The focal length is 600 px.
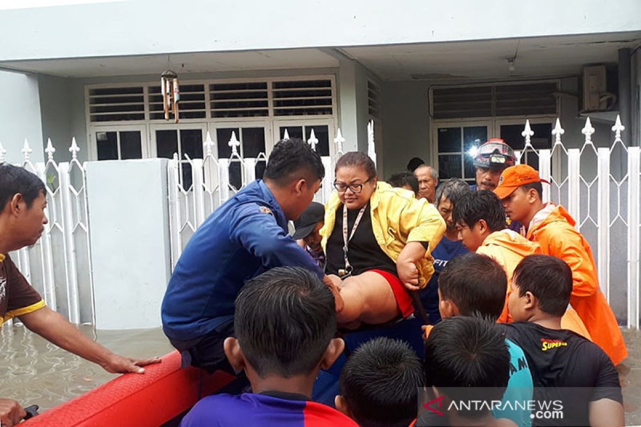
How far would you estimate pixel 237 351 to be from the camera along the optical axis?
4.76ft

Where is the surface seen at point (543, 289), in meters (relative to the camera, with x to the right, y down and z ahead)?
(0.76, 0.26, 2.04)

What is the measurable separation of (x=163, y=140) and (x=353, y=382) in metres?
7.41

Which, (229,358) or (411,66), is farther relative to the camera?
(411,66)

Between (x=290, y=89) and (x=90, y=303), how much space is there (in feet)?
12.9

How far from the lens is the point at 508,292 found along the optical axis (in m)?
2.26

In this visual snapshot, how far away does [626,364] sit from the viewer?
4242 millimetres

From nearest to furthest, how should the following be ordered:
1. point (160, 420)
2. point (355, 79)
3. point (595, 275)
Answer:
point (160, 420), point (595, 275), point (355, 79)

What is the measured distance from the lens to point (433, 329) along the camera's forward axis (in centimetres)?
161

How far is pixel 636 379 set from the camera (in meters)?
4.02

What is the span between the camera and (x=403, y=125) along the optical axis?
30.6ft

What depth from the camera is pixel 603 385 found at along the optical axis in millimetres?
1879

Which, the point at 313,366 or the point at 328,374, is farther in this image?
the point at 328,374

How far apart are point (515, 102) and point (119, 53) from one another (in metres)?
5.68

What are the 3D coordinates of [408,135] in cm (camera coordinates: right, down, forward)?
(136, -120, 929)

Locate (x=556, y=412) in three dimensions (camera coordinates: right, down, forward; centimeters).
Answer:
(68, 58, 175)

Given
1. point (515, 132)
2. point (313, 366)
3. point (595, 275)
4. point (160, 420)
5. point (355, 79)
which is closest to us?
point (313, 366)

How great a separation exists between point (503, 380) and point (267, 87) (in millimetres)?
7050

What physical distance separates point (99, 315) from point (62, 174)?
126 centimetres

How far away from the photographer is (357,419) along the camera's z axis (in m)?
1.60

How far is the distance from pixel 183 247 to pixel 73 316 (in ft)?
3.92

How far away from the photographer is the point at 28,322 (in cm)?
233

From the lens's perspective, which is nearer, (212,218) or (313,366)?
(313,366)
